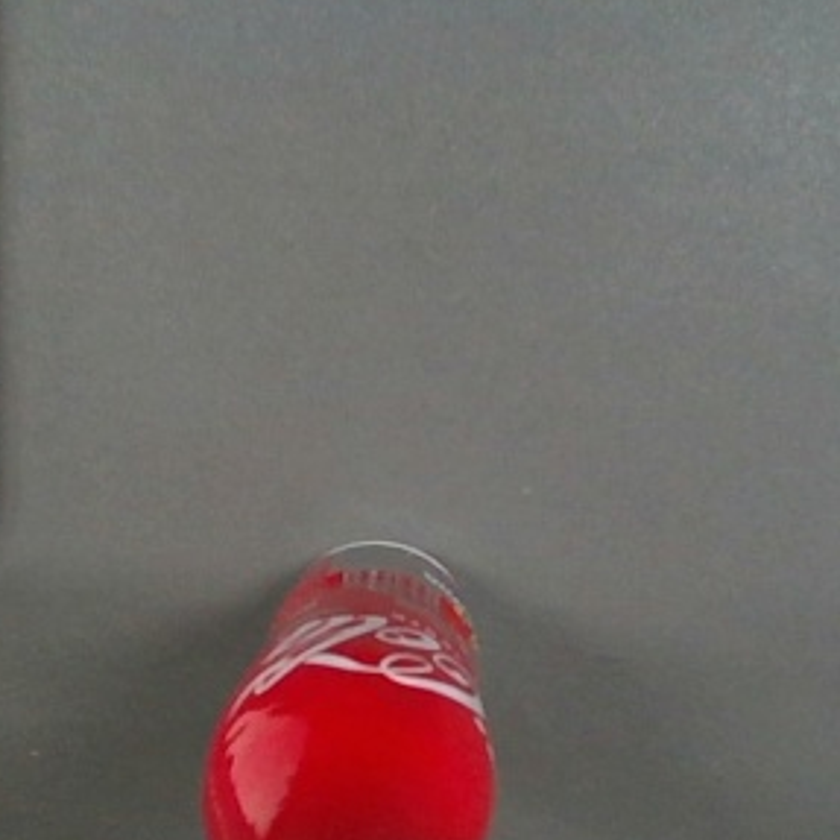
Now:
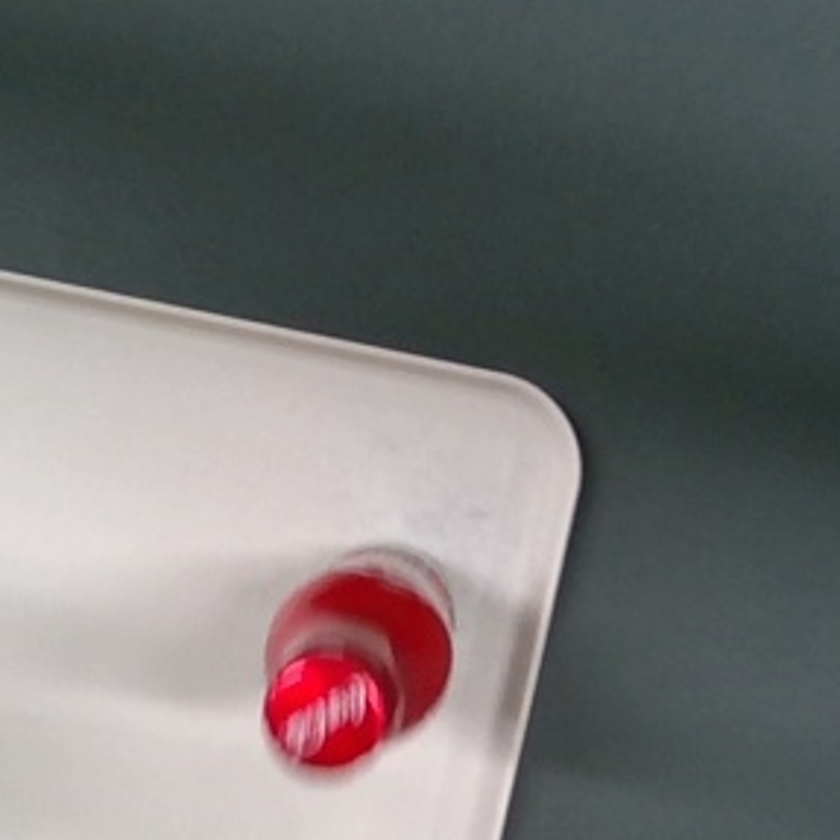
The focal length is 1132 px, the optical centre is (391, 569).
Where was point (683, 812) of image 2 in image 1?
[224, 125]
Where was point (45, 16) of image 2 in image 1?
out of view
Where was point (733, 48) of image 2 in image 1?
out of view
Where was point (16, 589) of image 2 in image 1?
out of view
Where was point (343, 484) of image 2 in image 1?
out of view
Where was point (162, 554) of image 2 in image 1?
out of view
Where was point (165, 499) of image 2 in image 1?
out of view
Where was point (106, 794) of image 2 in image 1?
out of view
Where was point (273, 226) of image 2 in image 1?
out of view
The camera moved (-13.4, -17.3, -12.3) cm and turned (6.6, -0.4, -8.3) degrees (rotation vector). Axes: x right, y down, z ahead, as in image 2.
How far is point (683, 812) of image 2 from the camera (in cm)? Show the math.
In image 1: (224, 125)
Lens distortion: small
Without the rotation = (224, 125) rotated by (-6.6, 0.4, 8.3) degrees = (292, 252)
Disparity in y = 252 - 812 = -560 px
Pixels from centre = 252 - 569 = -317 px
Depth = (focal length * move down - pixels from centre * move ahead) / disparity = (1132 * (-17.3) - (-317) * (-12.3)) / (-560) = (-19583.6 - 3899.1) / (-560) = -23482.7 / (-560) = 41.9 cm
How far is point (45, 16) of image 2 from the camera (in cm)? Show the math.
In image 1: out of view, so can't triangulate
Depth ~ 40.1 cm
